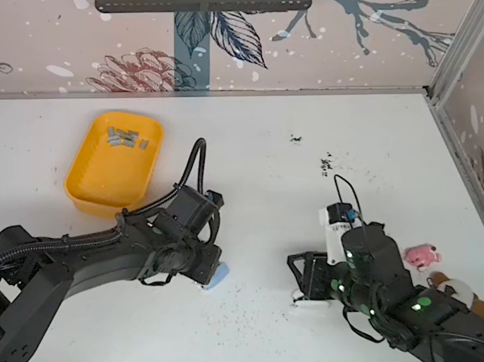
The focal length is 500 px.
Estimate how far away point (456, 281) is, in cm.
90.9
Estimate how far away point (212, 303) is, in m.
0.902
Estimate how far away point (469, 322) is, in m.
0.584
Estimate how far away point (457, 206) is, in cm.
104.8
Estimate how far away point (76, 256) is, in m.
0.543
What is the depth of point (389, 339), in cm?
62.4
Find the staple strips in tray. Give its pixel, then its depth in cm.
(115, 136), 114.7 cm
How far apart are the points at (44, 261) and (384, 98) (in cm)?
99.5
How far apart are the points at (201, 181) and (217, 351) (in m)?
0.290
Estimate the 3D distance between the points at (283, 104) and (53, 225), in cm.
61.8
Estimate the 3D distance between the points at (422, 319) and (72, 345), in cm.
55.1
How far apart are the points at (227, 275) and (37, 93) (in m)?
0.668
